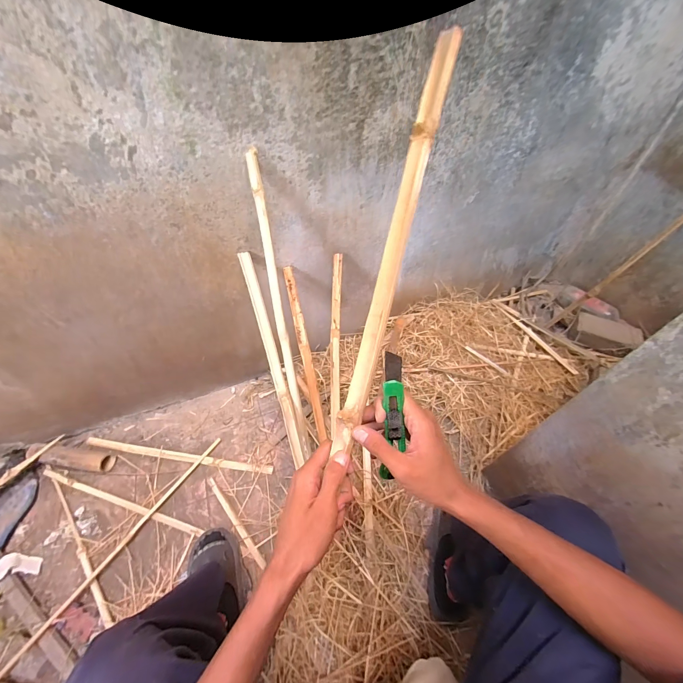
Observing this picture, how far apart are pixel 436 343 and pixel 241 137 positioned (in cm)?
79.6

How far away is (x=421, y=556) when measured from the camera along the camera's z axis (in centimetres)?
80.0

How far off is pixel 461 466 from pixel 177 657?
2.618ft

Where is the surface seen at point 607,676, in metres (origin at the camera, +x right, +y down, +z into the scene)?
(0.286, 0.360, 0.337)

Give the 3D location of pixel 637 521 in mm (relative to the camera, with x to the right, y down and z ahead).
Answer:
(461, 280, 488)

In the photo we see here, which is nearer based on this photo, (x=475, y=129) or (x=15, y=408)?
(x=475, y=129)

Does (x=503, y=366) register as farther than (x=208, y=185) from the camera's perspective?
Yes

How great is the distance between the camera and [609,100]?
828 millimetres

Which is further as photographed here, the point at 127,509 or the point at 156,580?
the point at 127,509

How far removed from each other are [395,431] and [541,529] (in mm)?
189

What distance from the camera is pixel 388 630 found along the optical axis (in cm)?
69.6

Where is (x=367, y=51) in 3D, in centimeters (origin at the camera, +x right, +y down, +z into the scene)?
(4.6, -51.6, 55.9)

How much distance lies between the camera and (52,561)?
2.698 feet

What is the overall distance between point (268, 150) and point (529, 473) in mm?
867

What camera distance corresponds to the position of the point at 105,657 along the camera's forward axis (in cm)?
33.2

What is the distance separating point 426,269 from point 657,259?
78.8 centimetres

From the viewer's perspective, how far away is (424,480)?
0.324 m

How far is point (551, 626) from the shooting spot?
0.364 meters

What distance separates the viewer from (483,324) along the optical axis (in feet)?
3.680

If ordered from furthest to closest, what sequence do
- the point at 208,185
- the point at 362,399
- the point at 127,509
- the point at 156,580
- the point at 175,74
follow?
1. the point at 127,509
2. the point at 156,580
3. the point at 208,185
4. the point at 175,74
5. the point at 362,399

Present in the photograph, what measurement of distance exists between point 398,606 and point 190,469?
0.674 m

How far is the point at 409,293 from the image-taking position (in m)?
1.078

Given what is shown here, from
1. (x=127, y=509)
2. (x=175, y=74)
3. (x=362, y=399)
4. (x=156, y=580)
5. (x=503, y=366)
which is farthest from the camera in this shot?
(x=503, y=366)
